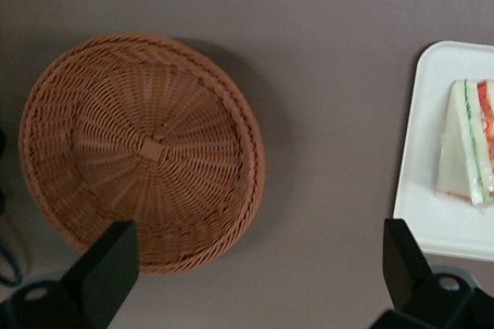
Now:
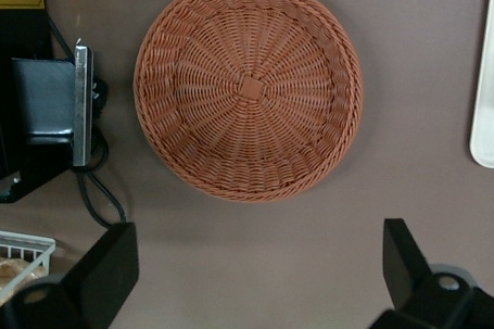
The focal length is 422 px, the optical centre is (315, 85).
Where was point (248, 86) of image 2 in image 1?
[148, 147]
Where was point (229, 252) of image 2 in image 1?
[133, 318]
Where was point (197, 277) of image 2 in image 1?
out of view
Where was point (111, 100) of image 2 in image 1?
[9, 150]
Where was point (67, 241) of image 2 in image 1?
out of view
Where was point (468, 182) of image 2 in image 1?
hidden
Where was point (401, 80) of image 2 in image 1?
[318, 149]
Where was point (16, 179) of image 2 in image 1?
out of view
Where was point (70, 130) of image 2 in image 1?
out of view
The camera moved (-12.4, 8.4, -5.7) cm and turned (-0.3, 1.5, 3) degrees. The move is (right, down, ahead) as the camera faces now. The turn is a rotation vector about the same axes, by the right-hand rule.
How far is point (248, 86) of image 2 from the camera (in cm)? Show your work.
In image 1: (148, 147)
Lens distortion: small
Corrected for the turn = (148, 147) rotated by (0.3, -1.5, -3) degrees = (139, 154)
Disparity in x = 139 - 248 = -109 px
Pixels from centre = 139 - 315 = -176 px
Depth = (focal length × move right - pixels from centre × move ahead) / disparity = (422 × (-12.4) - (-176) × (-5.7)) / (-109) = (-5232.8 - 1003.2) / (-109) = -6236 / (-109) = 57.2 cm
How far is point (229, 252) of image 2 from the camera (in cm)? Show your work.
In image 1: (133, 318)
Lens distortion: small
Corrected for the turn = (133, 318) rotated by (0.3, -1.5, -3) degrees = (133, 327)
Disparity in x = 133 - 229 = -96 px
Pixels from centre = 133 - 315 = -182 px
Depth = (focal length × move right - pixels from centre × move ahead) / disparity = (422 × (-12.4) - (-182) × (-5.7)) / (-96) = (-5232.8 - 1037.4) / (-96) = -6270.2 / (-96) = 65.3 cm
